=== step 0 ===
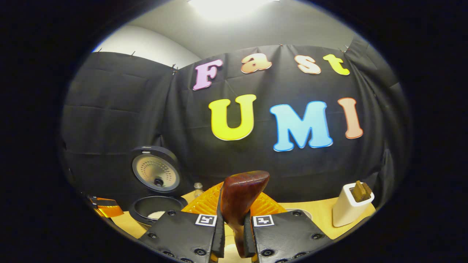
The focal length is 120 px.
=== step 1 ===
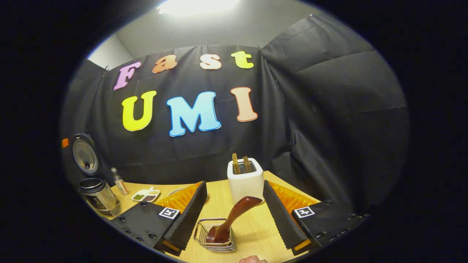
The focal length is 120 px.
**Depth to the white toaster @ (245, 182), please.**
34.3 cm

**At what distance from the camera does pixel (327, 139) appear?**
58.0 cm

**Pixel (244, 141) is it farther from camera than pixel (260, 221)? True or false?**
true

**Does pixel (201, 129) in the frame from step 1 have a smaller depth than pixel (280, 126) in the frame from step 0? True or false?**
false

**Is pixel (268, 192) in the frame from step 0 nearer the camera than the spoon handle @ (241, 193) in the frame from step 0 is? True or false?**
false

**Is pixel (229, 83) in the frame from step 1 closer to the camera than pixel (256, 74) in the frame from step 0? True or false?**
false

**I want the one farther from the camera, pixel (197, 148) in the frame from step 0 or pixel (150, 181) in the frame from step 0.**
pixel (197, 148) in the frame from step 0

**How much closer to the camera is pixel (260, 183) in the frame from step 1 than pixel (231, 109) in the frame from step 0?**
38.5 cm

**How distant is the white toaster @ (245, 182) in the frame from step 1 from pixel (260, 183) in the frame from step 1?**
5.4 cm

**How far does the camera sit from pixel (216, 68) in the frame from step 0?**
83.4 cm

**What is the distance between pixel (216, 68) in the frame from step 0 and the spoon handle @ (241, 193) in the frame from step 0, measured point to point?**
102.9 cm

